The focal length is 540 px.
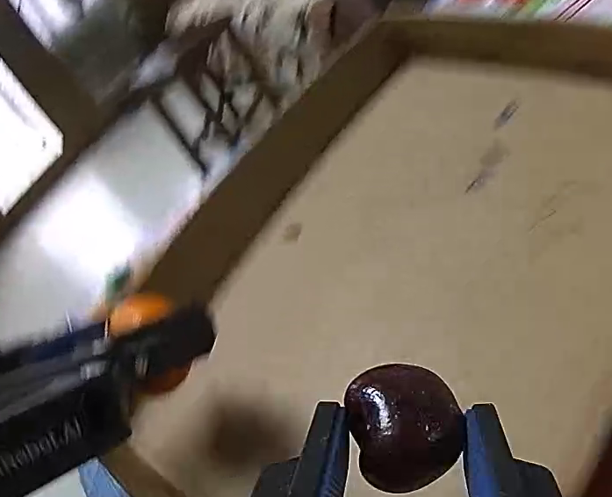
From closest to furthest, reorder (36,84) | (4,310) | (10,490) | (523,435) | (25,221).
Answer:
(10,490) < (523,435) < (4,310) < (36,84) < (25,221)

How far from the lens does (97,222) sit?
92.14 inches

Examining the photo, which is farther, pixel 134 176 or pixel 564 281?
pixel 134 176

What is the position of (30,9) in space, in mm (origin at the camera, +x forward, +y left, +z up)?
(2390, 1497, 1248)

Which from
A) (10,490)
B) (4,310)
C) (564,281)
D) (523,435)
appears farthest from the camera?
(4,310)

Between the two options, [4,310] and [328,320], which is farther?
[4,310]

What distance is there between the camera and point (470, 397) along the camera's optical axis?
0.18 metres

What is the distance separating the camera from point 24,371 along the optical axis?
134mm

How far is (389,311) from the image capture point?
223mm

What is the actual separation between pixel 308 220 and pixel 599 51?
7.29 inches

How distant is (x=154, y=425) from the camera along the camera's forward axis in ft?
0.80

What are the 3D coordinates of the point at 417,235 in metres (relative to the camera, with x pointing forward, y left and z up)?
(0.243, -0.051, 0.006)

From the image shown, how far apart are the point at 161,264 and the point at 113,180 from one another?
2456 millimetres

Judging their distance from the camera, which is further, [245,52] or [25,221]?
[25,221]

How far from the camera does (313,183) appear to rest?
0.30 metres

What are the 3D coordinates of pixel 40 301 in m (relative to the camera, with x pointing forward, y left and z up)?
(2.178, 1.179, -0.212)

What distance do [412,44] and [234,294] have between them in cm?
20.1

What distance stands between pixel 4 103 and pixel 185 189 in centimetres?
133.8

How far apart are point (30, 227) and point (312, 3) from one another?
204.4 centimetres

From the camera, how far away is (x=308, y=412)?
0.21 m

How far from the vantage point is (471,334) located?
0.653ft

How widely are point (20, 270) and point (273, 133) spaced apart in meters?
2.61

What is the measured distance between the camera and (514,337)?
190 millimetres
